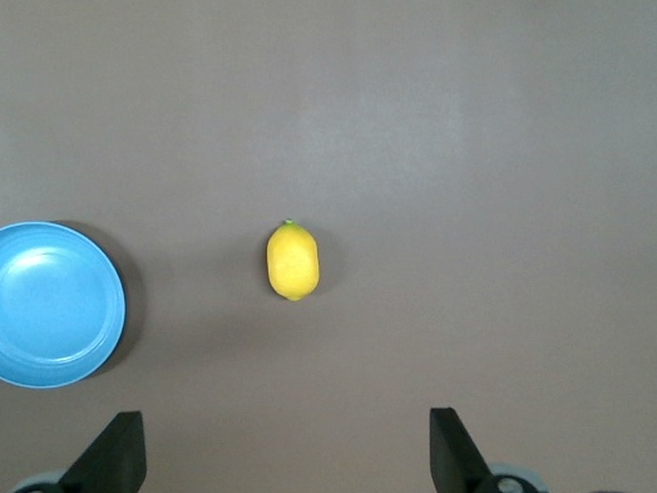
The Euclidean distance from the spot at pixel (93, 392) to the blue plate seen at (39, 304) measures 0.125 m.
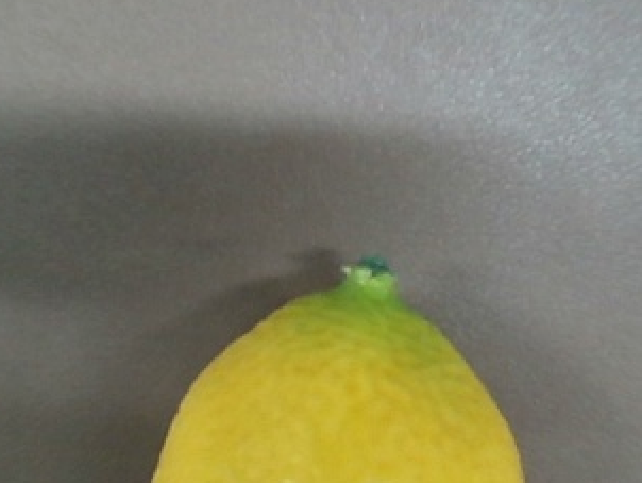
The Euclidean distance from the spot at pixel (515, 1) to the spot at pixel (228, 435) measures 0.090 m.
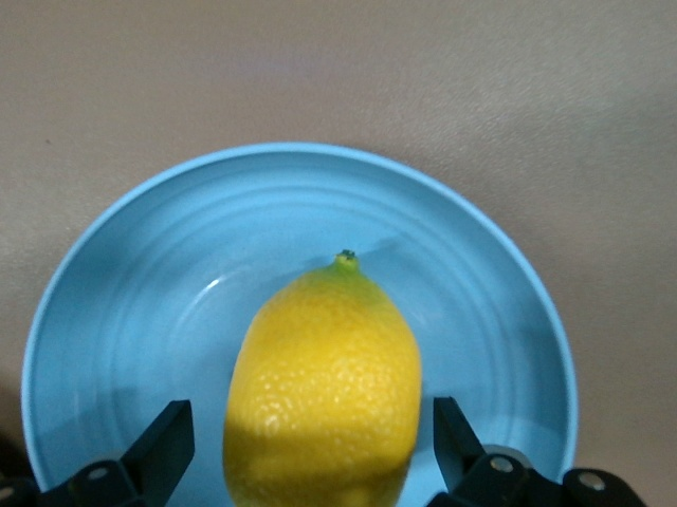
The Euclidean distance from the spot at pixel (63, 298) to the lemon seen at (323, 388) measures 0.102 m.
